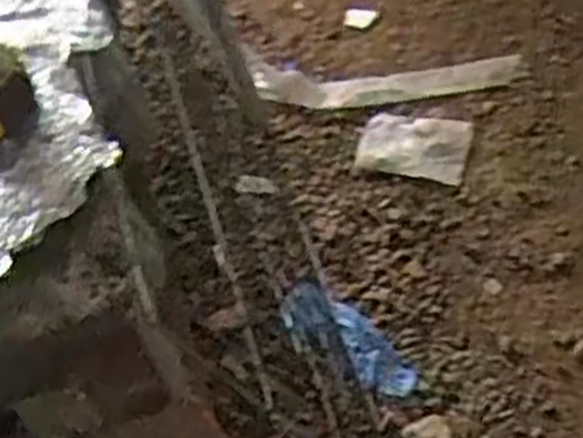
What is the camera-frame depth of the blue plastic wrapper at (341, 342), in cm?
146.8
